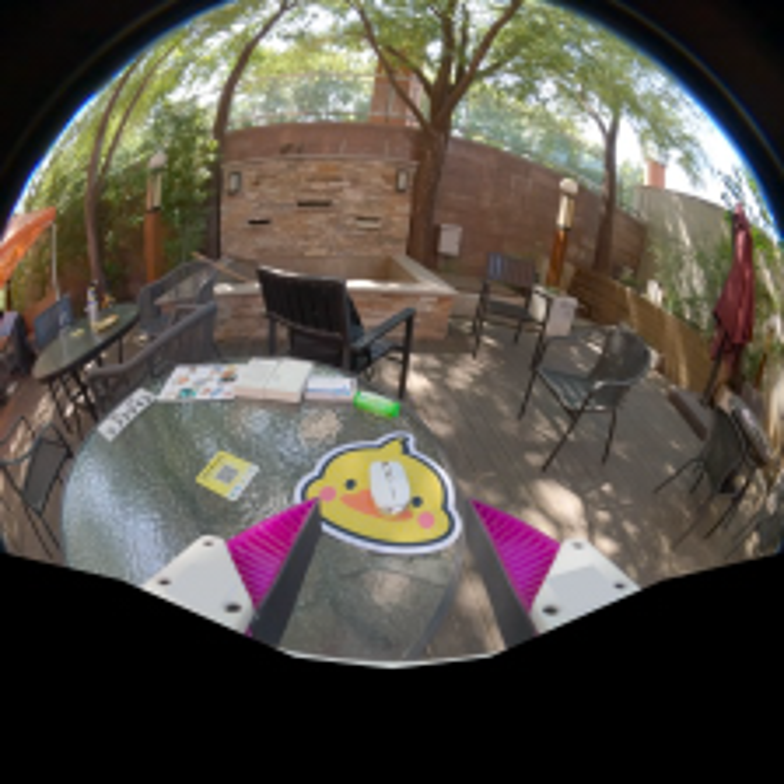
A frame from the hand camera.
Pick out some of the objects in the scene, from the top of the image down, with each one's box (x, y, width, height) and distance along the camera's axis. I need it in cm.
1. lamp post: [546, 178, 32, 109], 275.0 cm
2. black patio chair: [472, 252, 70, 105], 248.1 cm
3. black patio chair: [136, 259, 81, 84], 195.7 cm
4. black patio chair: [259, 266, 157, 133], 109.4 cm
5. black patio chair: [88, 301, 132, 115], 84.6 cm
6. black patio chair: [518, 326, 133, 143], 134.7 cm
7. open book: [234, 360, 78, 42], 61.3 cm
8. sticker sheet: [158, 364, 80, 38], 61.4 cm
9. green packet: [354, 392, 45, 24], 60.5 cm
10. yellow duck mouse pad: [294, 434, 168, 119], 41.0 cm
11. yellow card: [196, 452, 63, 48], 43.0 cm
12. white computer mouse: [371, 462, 39, 52], 44.3 cm

